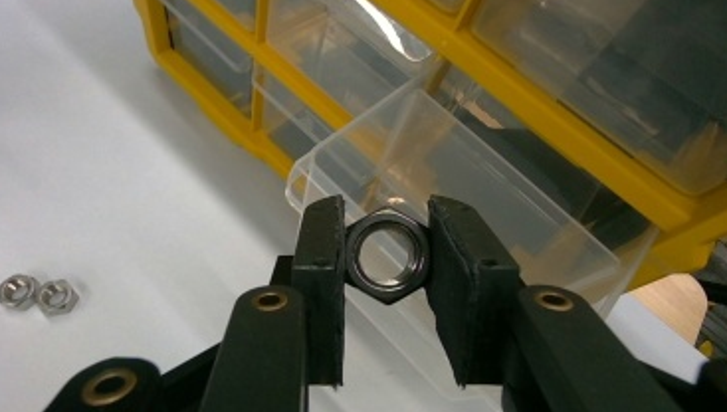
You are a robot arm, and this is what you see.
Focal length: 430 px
Q1. Say whether the point at x=652, y=151 sits closer to the lens than the point at x=381, y=64 does.
A1. Yes.

Q2. Which one is less deep in the scene, the point at x=105, y=181 or the point at x=103, y=331?
A2. The point at x=103, y=331.

Q3. Give the 3D distance separating the point at x=105, y=181 and the point at x=583, y=329. Answer in m. Round it.
A3. Approx. 0.37 metres.

Q4. depth of the point at x=102, y=405
Answer in m. Round it.
A4. Approx. 0.05 metres.

Q5. Work out which of the point at x=583, y=329 and the point at x=472, y=195 is closer to the camera.
A5. The point at x=583, y=329.

Q6. From the point at x=472, y=195, how far is the point at x=102, y=405 in m? Round it.
A6. Approx. 0.20 metres.

